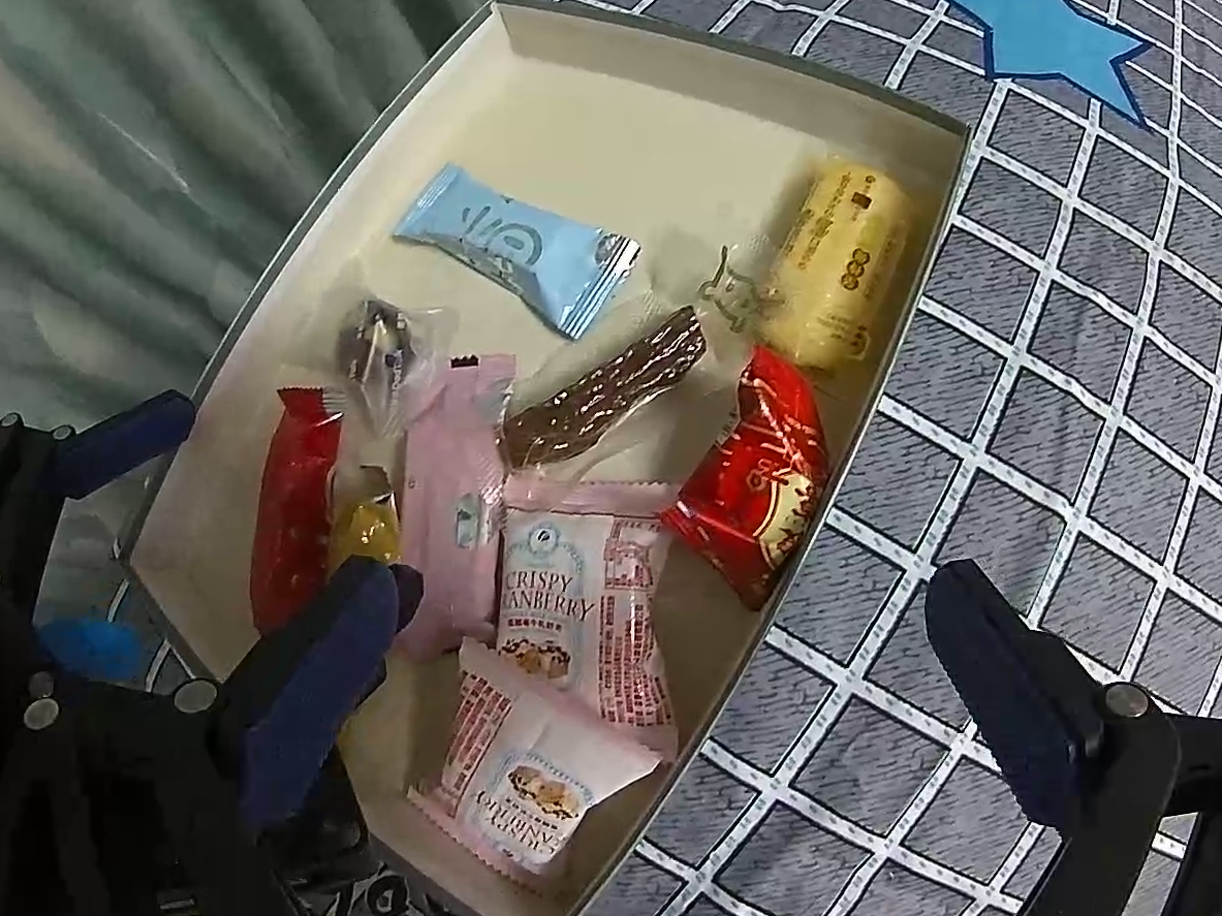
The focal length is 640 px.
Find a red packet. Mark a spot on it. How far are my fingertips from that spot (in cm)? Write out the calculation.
Where the fingertips would meet: pixel (662, 552), depth ≈ 12.9 cm
Red packet: pixel (745, 509), depth ≈ 14.8 cm
Ahead = object depth - fingertip depth = 14.8 - 12.9 = 1.9 cm
Right of the fingertips ≈ 2.0 cm
Down from the fingertips ≈ -0.5 cm
Straight-line distance = sqrt(ahead^2 + right^2 + down^2) = sqrt(1.9^2 + 2.0^2 + (-0.5)^2) = 2.8 cm
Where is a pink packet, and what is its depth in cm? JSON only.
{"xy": [452, 448], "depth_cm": 17.9}
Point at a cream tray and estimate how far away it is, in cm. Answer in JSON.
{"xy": [664, 136], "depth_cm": 21.7}
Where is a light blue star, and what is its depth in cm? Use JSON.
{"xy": [1038, 33], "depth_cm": 21.7}
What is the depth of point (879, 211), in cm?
18.6
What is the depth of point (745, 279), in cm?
19.3
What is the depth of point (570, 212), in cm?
21.2
